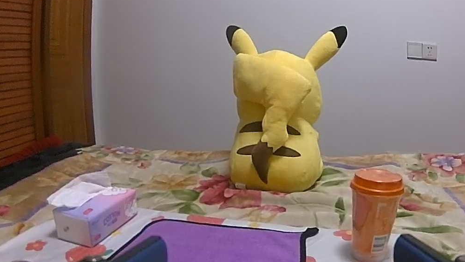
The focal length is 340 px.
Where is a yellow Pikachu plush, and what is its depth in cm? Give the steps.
Location: (276, 86)
Endpoints: (286, 52), (286, 192)
Apparent size = 192 - 52 = 140 px
Real size ≈ 35.6 cm
Depth = focal length · real size / apparent size = 340 · 35.6 / 140 = 86.5 cm
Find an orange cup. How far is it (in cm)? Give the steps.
Location: (377, 189)
Endpoints: (352, 216), (396, 214)
Apparent size = √((396 - 352)² + (216 - 214)²) = 44 px
Real size ≈ 6.6 cm
Depth = focal length · real size / apparent size = 340 · 6.6 / 44 = 51.0 cm
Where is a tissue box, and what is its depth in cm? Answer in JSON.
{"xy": [85, 225], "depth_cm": 49.2}
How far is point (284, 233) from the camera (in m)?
0.60
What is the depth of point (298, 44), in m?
1.77
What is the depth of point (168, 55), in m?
1.86
